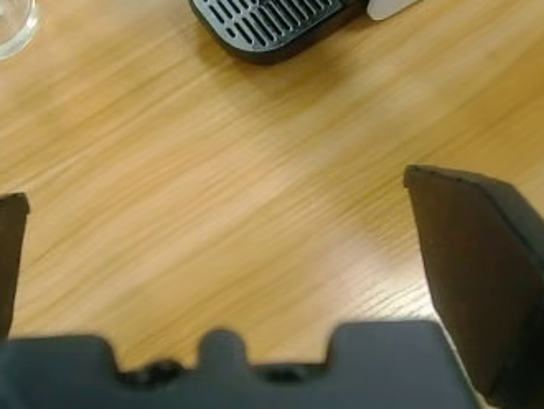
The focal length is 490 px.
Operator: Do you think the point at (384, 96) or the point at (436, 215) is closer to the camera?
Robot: The point at (436, 215) is closer.
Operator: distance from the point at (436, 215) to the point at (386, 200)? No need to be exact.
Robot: Roughly 200 mm.
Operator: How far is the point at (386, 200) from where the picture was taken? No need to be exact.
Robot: About 309 mm.
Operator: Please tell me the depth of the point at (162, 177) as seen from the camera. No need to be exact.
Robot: The camera is 301 mm from the point at (162, 177).
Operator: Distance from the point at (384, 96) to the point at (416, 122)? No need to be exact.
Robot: About 26 mm, straight-line.
